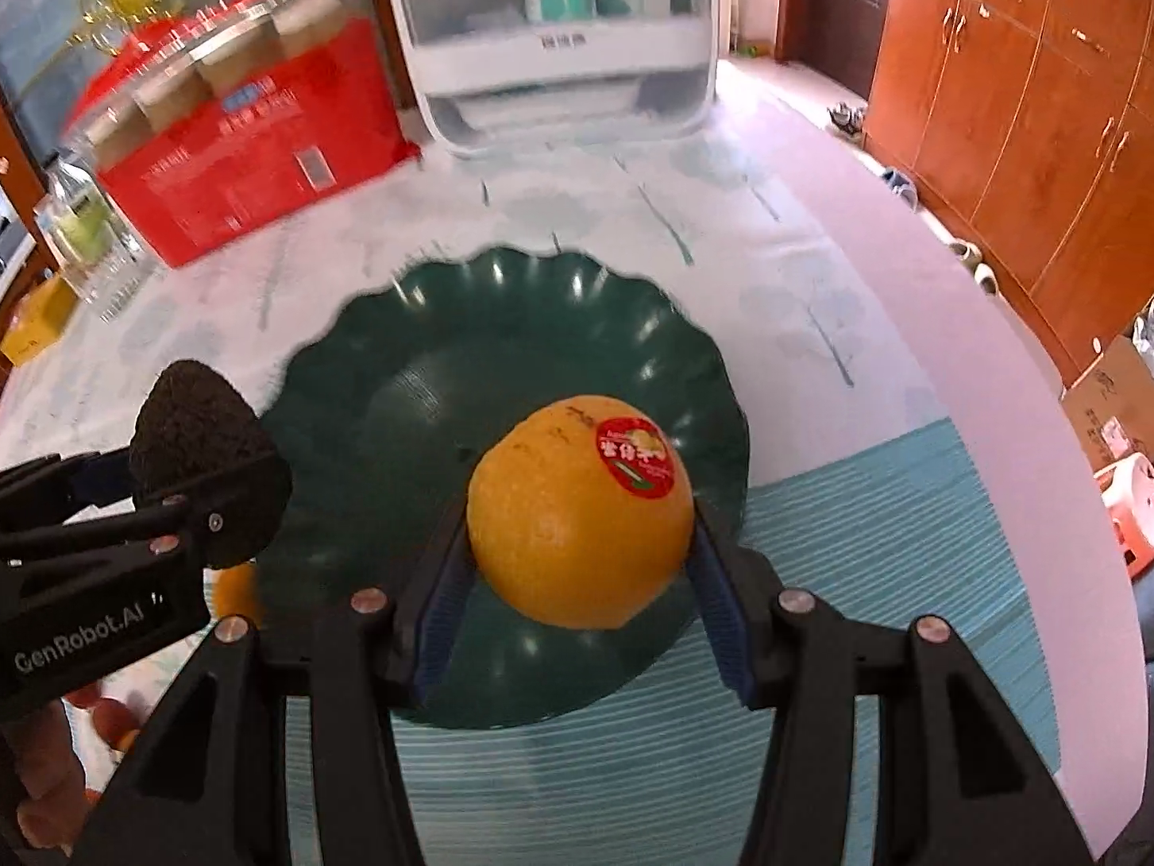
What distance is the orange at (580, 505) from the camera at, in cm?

approximately 8.9 cm

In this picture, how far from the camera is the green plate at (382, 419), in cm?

approximately 23.2 cm

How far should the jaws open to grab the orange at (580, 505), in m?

approximately 0.050 m

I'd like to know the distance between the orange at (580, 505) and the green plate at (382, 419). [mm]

approximately 175 mm

